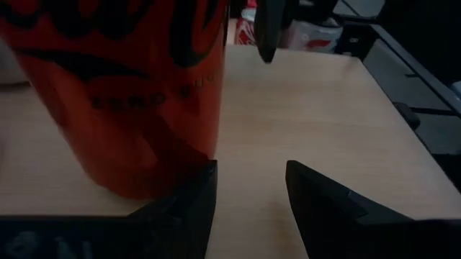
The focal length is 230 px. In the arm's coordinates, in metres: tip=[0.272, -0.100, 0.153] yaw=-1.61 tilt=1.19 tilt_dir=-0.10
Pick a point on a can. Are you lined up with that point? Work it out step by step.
Can: pixel (123, 93)
Spot straight below the gripper: (247, 190)
Offset right in the image ≈ -0.048 m
Offset up in the image ≈ -0.011 m (as if seen from straight overhead; perspective puts the point's pixel above the landing spot)
Image right, in the arm's axes = (cos(yaw), sin(yaw)) = (cos(-1.61), sin(-1.61)) = (-0.039, -0.999)
Image up, in the arm's axes = (-sin(yaw), cos(yaw)) = (0.999, -0.039)
Move = offset right × image right + offset up × image up = -0.048 × (-0.039, -0.999) + (-0.011) × (0.999, -0.039) = (-0.009, 0.048) m
New position = tip + move = (0.272, -0.100) + (-0.009, 0.048) = (0.263, -0.052) m
Length of the move = √((-0.009)² + 0.048²) = 0.049 m
Lined up (within 0.02 m)? 0.049 ≥ 0.02, so no
